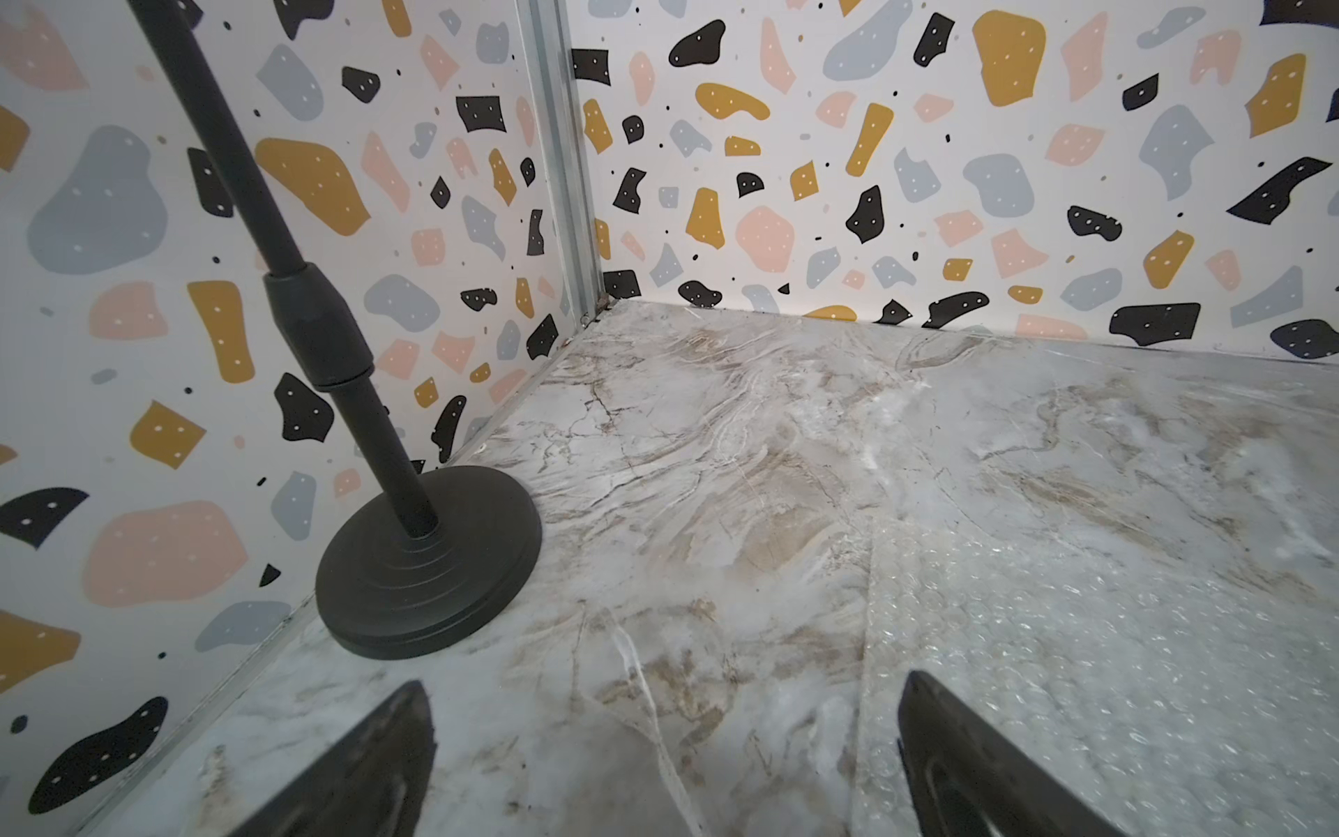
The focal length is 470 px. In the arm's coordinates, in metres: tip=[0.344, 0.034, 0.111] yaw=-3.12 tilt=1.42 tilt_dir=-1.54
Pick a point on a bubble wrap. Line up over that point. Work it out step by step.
Bubble wrap: pixel (1160, 681)
Spot straight below the gripper: below the image
Gap right in the image ≈ 0.196 m
Gap up in the image ≈ 0.052 m
Image right, in the arm's axes = (cos(yaw), sin(yaw)) = (cos(-3.12), sin(-3.12)) = (-1.000, -0.022)
Image up, in the arm's axes = (-sin(yaw), cos(yaw)) = (0.022, -1.000)
Move = gap right * image right + gap up * image up = 0.196 * (-1.000, -0.022) + 0.052 * (0.022, -1.000) = (-0.195, -0.056) m
Goal = tip + move = (0.344, 0.034) + (-0.195, -0.056) = (0.149, -0.022) m
Length of the move = sqrt((-0.195)^2 + (-0.056)^2) = 0.203 m
Lined up before moving (within 0.02 m)? 0.203 >= 0.02, so no
